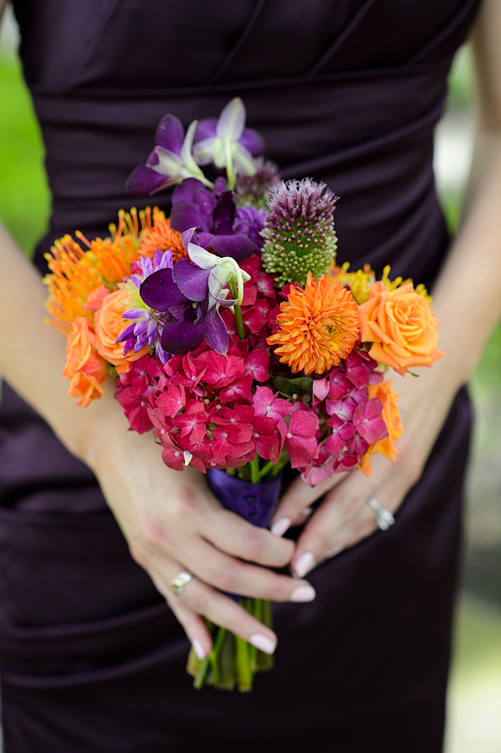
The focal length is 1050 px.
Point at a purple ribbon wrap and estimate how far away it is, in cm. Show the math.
Pixel: (246, 495)
Endpoints: (208, 480), (274, 507)
Span in the image = sqrt((274 - 208)^2 + (507 - 480)^2) = 71 px
True span ≈ 4.9 cm
Depth = focal length * true span / span in the image = 1050 * 4.9 / 71 = 72.5 cm
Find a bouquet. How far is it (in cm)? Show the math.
Pixel: (239, 333)
Endpoints: (170, 116), (270, 663)
Span in the image = sqrt((270 - 170)^2 + (663 - 116)^2) = 556 px
True span ≈ 32.2 cm
Depth = focal length * true span / span in the image = 1050 * 32.2 / 556 = 60.8 cm
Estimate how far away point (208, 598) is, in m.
0.75
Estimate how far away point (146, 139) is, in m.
0.81
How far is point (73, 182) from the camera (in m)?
0.85
